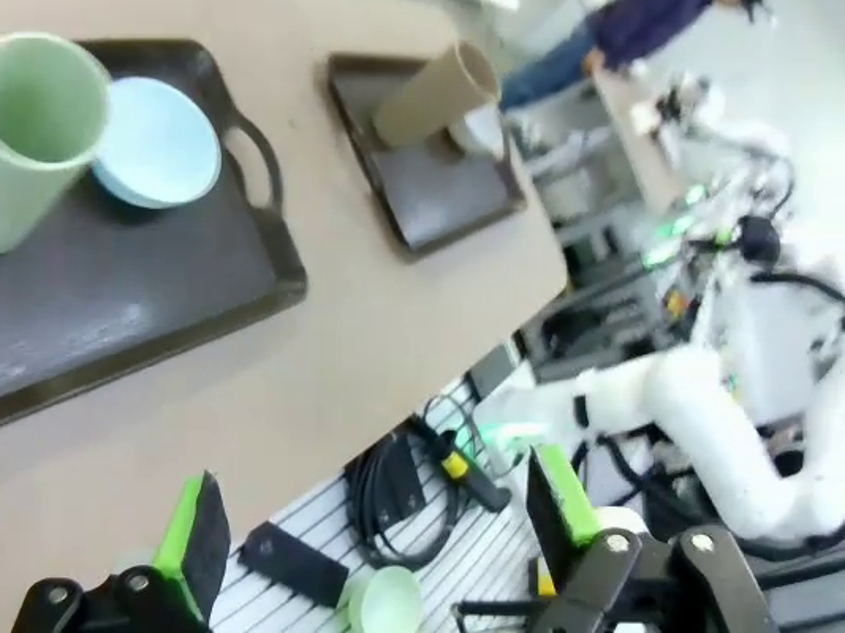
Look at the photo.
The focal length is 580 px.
<question>To be at the light blue bowl located at column 160, row 154, must the tan-brown cup located at column 456, row 83 go farther from the camera or closer to it?</question>
<answer>Closer</answer>
<question>Is the tan-brown cup located at column 456, row 83 less broad than 53 millimetres? (yes/no)</question>
<answer>No</answer>
<question>Determine if the tan-brown cup located at column 456, row 83 sits right or left of the light blue bowl located at column 160, row 154 in the picture.</question>
<answer>Right</answer>
<question>In this wrist-camera image, is the tan-brown cup located at column 456, row 83 farther from the camera than the pale green cup located at column 34, row 106 or closer to it?</question>
<answer>Farther</answer>
<question>For the tan-brown cup located at column 456, row 83 to end up at the pale green cup located at column 34, row 106, does it shift right or left?</question>
<answer>Left</answer>
